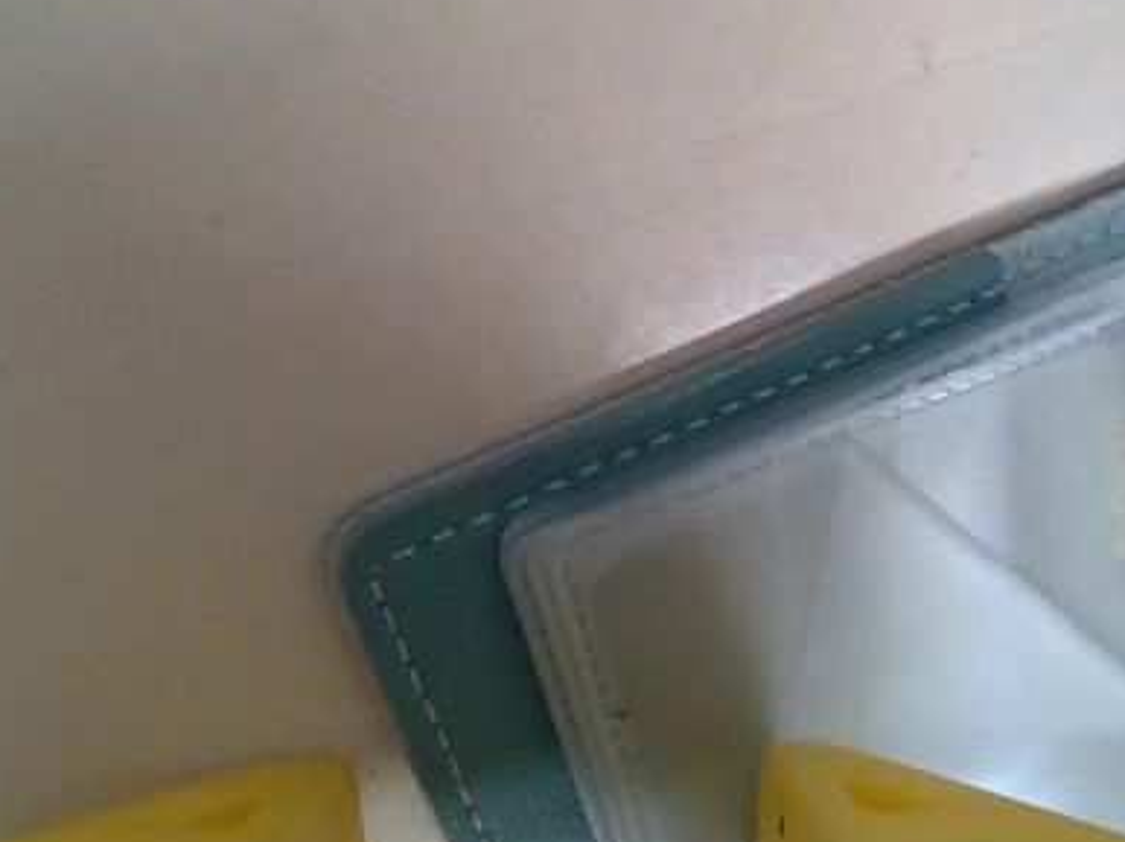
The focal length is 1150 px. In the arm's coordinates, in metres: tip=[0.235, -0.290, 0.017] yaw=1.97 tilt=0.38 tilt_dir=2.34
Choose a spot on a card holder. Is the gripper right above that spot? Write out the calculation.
Card holder: pixel (456, 680)
Spot straight below the gripper: (548, 797)
Gap right in the picture ≈ -0.007 m
Gap up in the picture ≈ 0.012 m
Picture right, in the arm's axes = (cos(yaw), sin(yaw)) = (cos(1.97), sin(1.97)) = (-0.389, 0.921)
Picture up, in the arm's axes = (-sin(yaw), cos(yaw)) = (-0.921, -0.389)
Move = gap right × picture right + gap up × picture up = -0.007 × (-0.389, 0.921) + 0.012 × (-0.921, -0.389) = (-0.008, -0.011) m
Target = tip + move = (0.235, -0.290) + (-0.008, -0.011) = (0.227, -0.301) m
Distance to move = √((-0.008)² + (-0.011)²) = 0.014 m
Lined up (within 0.02 m)? 0.014 < 0.02, so yes
